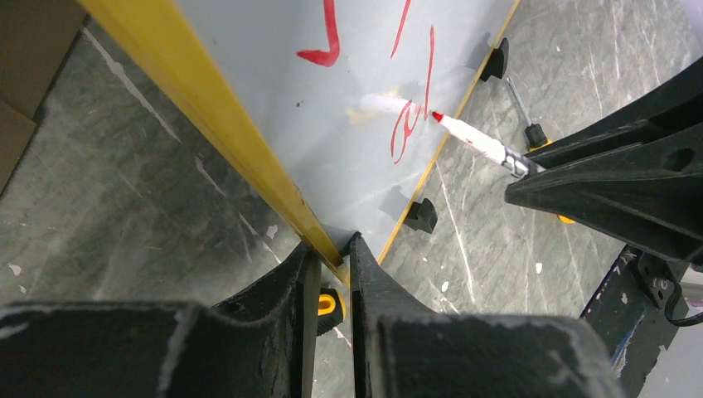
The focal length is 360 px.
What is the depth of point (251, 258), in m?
0.22
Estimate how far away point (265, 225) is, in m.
0.23
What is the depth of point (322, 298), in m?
0.21
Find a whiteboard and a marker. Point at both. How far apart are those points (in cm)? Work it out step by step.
Whiteboard: at (328, 62), depth ≈ 7.6 cm
Marker: at (501, 155), depth ≈ 17.2 cm
Offset across the image ≈ 7.8 cm
Depth offset = 17.2 - 7.6 = 9.6 cm
Straight-line distance = √(offset across the image² + depth offset²) = √(7.8² + 9.6²) = 12.4 cm
